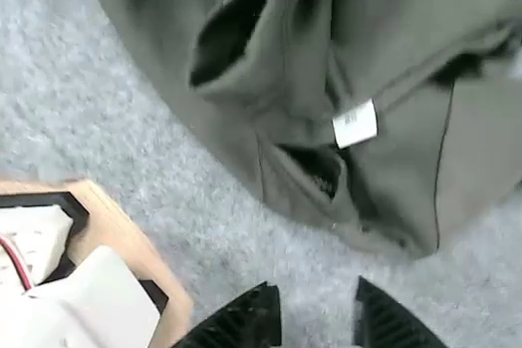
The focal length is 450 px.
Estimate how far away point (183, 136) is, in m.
0.189
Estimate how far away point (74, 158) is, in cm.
19.1
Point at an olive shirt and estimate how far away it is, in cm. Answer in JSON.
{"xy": [488, 129], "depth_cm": 19.1}
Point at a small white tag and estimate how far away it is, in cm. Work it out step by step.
Pixel: (354, 123)
Edge pixels: (334, 133), (375, 116)
Size in pixels = √((375 − 334)² + (133 − 116)²) = 44 px
Actual size ≈ 1.8 cm
Distance = focal length × actual size ÷ size in pixels = 450 × 1.8 ÷ 44 = 18.4 cm
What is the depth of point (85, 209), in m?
0.201
